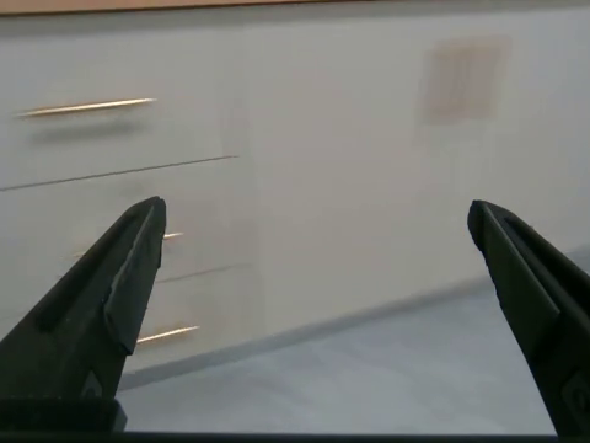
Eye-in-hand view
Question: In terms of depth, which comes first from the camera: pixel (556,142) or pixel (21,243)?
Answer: pixel (21,243)

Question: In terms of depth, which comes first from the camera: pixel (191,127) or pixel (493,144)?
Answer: pixel (191,127)

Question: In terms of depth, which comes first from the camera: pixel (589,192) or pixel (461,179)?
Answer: pixel (461,179)

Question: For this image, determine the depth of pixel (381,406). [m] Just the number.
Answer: 0.886

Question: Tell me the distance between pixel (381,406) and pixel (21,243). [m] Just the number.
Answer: 0.775

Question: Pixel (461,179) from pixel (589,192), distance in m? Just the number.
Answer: 0.488

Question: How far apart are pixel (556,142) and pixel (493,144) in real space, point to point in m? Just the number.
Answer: 0.195

